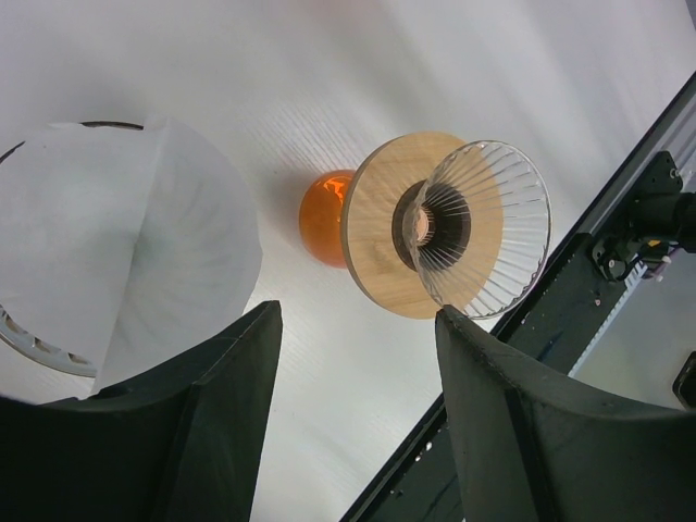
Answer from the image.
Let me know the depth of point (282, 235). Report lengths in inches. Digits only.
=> 14.7
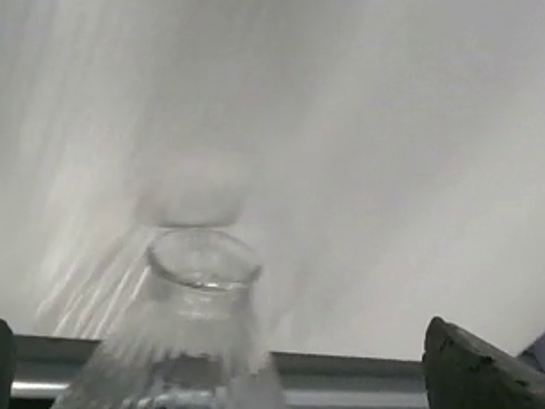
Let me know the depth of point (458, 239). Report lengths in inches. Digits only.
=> 9.8
